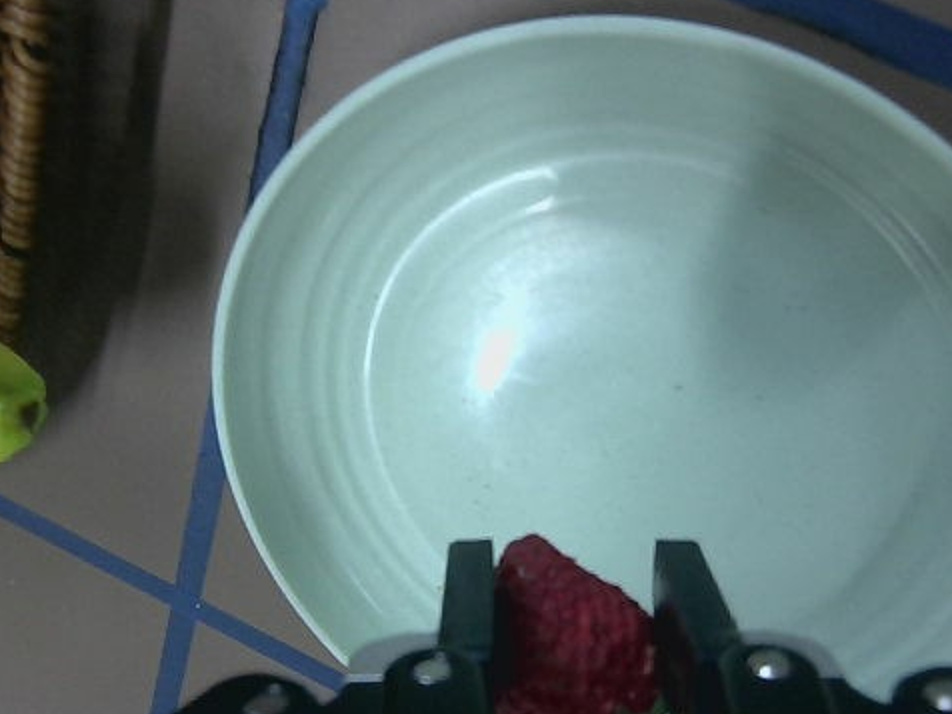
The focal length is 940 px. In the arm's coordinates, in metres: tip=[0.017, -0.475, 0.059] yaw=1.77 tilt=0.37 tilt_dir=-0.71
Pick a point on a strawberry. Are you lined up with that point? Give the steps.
Strawberry: pixel (577, 691)
Spot straight below the gripper: (577, 595)
Error right in the picture ≈ 0.007 m
Error up in the picture ≈ 0.003 m
Picture right, in the arm's axes = (cos(yaw), sin(yaw)) = (cos(1.77), sin(1.77)) = (-0.198, 0.980)
Picture up, in the arm's axes = (-sin(yaw), cos(yaw)) = (-0.980, -0.198)
Move = error right × picture right + error up × picture up = 0.007 × (-0.198, 0.980) + 0.003 × (-0.980, -0.198) = (-0.004, 0.006) m
New position = tip + move = (0.017, -0.475) + (-0.004, 0.006) = (0.013, -0.469) m
Length of the move = √((-0.004)² + 0.006²) = 0.007 m
Lined up (within 0.02 m)? 0.007 < 0.02, so yes
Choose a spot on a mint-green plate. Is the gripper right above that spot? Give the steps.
Mint-green plate: pixel (607, 285)
Spot straight below the gripper: (577, 595)
Error right in the picture ≈ -0.011 m (measured in the arm's xy plane; from this camera angle, the point appears right of the landing spot)
Error up in the picture ≈ 0.031 m
Picture right, in the arm's axes = (cos(yaw), sin(yaw)) = (cos(1.77), sin(1.77)) = (-0.198, 0.980)
Picture up, in the arm's axes = (-sin(yaw), cos(yaw)) = (-0.980, -0.198)
Move = error right × picture right + error up × picture up = -0.011 × (-0.198, 0.980) + 0.031 × (-0.980, -0.198) = (-0.028, -0.017) m
New position = tip + move = (0.017, -0.475) + (-0.028, -0.017) = (-0.011, -0.492) m
Length of the move = √((-0.028)² + (-0.017)²) = 0.033 m
Lined up (within 0.02 m)? 0.033 ≥ 0.02, so no
